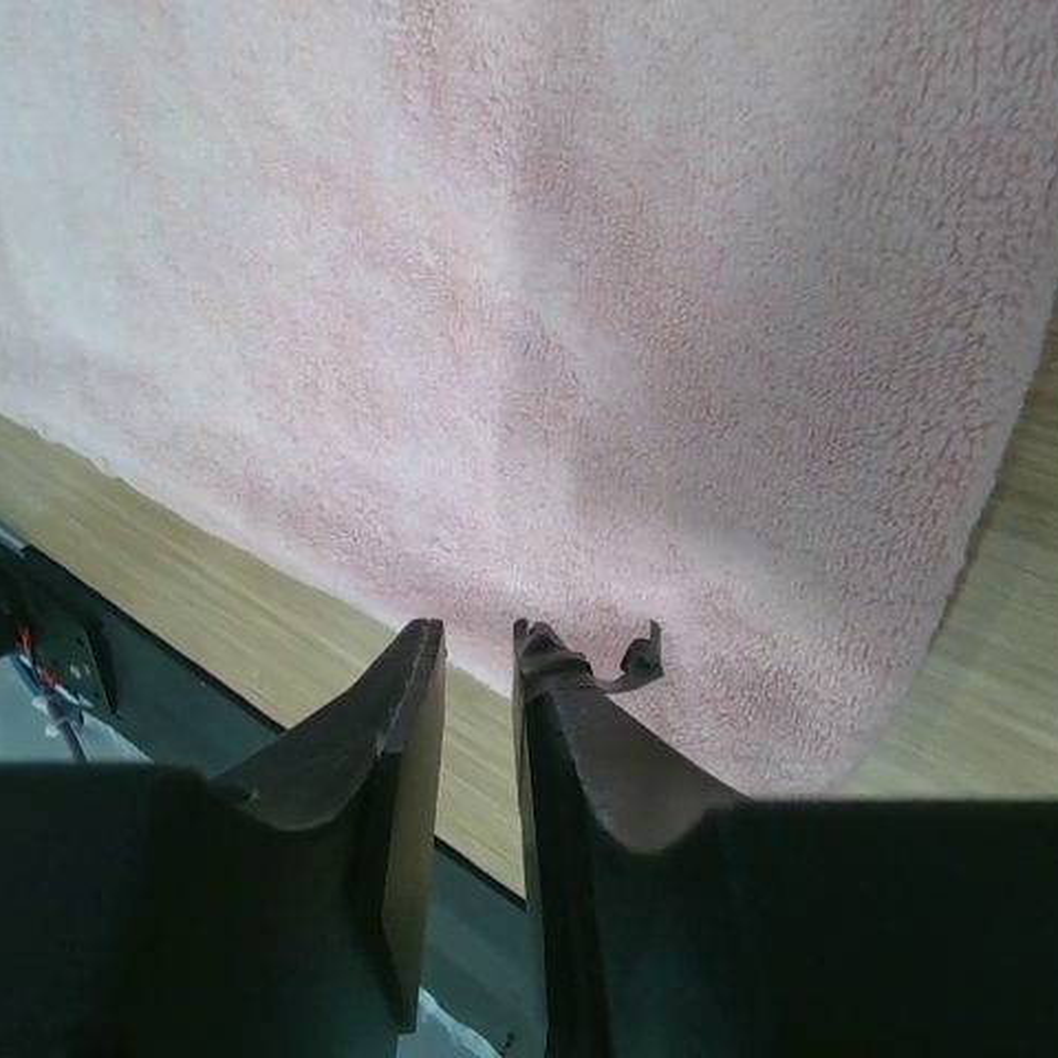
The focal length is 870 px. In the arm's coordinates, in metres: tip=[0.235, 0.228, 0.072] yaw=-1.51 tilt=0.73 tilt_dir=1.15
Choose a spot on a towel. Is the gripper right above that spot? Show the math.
Towel: at (605, 318)
Where the gripper would land: (627, 514)
Error right in the picture ≈ -0.008 m
Error up in the picture ≈ 0.042 m
Picture right, in the arm's axes = (cos(yaw), sin(yaw)) = (cos(-1.51), sin(-1.51)) = (0.061, -0.998)
Picture up, in the arm's axes = (-sin(yaw), cos(yaw)) = (0.998, 0.061)
Move = error right × picture right + error up × picture up = -0.008 × (0.061, -0.998) + 0.042 × (0.998, 0.061) = (0.041, 0.011) m
Target = tip + move = (0.235, 0.228) + (0.041, 0.011) = (0.276, 0.239) m
Distance to move = √(0.041² + 0.011²) = 0.042 m
Lined up (within 0.02 m)? 0.042 ≥ 0.02, so no
